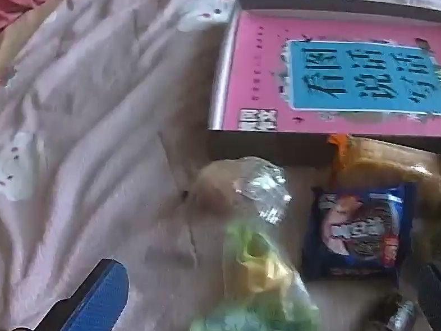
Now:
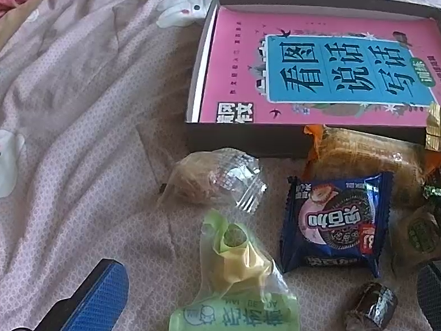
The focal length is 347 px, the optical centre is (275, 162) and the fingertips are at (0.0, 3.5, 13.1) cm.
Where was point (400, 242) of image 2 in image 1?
[422, 254]
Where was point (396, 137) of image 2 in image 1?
[420, 147]
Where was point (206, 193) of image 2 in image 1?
[230, 202]
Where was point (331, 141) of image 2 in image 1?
[356, 151]
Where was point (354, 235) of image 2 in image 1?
[377, 246]
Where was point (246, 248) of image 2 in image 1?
[269, 258]
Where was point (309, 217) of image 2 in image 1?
[333, 228]
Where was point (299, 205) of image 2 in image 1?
[323, 215]
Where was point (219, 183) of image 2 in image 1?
[242, 192]
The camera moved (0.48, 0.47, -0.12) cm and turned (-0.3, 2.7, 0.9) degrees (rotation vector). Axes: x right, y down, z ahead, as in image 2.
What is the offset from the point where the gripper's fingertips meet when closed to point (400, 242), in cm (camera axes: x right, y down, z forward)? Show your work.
Match in image 1: (422, 254)
Lens distortion: too large to triangulate
Estimated depth ≈ 21.4 cm
Right of the camera ≈ 8.2 cm
Down from the camera ≈ 5.3 cm
Offset = (right, down, depth) − fingertips = (8.2, 5.3, 21.4) − (0.0, 3.5, 13.1) = (8.2, 1.8, 8.3) cm
Between the fingers? no
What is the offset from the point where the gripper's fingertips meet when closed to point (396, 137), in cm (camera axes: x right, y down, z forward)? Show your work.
Match in image 1: (420, 147)
Lens distortion: too large to triangulate
Estimated depth ≈ 25.1 cm
Right of the camera ≈ 9.2 cm
Down from the camera ≈ -1.9 cm
Offset = (right, down, depth) − fingertips = (9.2, -1.9, 25.1) − (0.0, 3.5, 13.1) = (9.2, -5.4, 12.0) cm
Between the fingers? no
